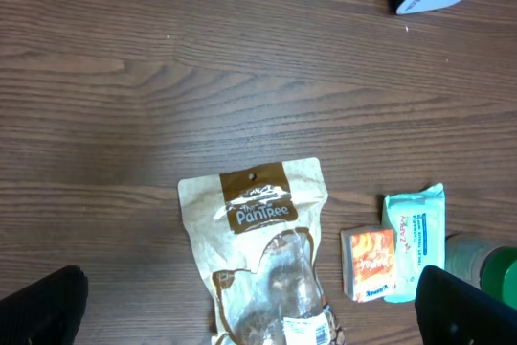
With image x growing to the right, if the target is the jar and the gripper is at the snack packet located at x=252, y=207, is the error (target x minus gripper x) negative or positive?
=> Positive
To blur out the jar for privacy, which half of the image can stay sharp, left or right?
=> Left
